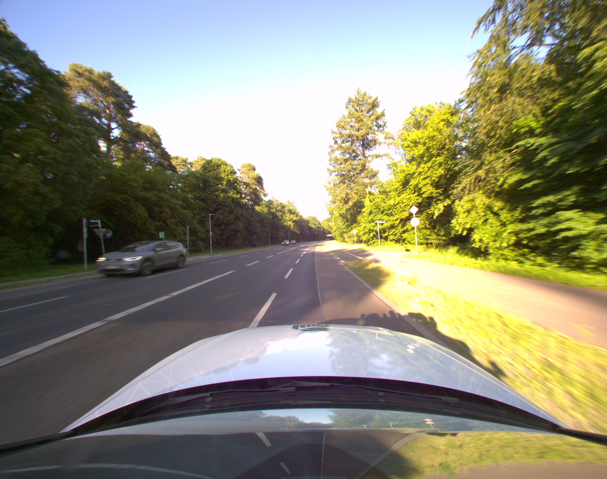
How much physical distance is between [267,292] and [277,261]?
31.7 ft

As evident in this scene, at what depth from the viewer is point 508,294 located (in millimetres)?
5701

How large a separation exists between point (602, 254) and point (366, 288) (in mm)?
6773

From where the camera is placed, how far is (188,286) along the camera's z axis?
768 cm

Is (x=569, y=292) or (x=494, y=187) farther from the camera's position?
(x=494, y=187)

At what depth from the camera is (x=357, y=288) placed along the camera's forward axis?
7.12m

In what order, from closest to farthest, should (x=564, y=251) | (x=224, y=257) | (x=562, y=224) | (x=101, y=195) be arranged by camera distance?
(x=562, y=224) → (x=564, y=251) → (x=224, y=257) → (x=101, y=195)

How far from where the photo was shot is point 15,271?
1240cm

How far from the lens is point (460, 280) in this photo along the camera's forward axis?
7572 mm

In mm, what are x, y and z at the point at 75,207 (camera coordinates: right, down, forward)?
(-15933, -2099, 15558)

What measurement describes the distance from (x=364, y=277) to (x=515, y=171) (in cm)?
878

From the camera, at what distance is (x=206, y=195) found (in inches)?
1408

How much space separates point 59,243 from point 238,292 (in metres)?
28.0

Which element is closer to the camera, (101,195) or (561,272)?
(561,272)

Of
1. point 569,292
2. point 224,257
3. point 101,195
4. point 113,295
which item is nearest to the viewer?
point 569,292

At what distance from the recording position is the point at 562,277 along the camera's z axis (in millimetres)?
6831

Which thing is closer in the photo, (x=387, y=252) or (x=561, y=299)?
(x=561, y=299)

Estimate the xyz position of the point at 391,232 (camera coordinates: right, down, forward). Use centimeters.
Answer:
(1058, -72, 2865)

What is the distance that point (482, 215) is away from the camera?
12549 millimetres

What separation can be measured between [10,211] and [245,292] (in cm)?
1491

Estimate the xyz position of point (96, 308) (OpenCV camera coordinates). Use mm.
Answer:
(-4934, 1618, 5309)

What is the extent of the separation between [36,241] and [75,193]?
372 centimetres

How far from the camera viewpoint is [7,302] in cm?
596
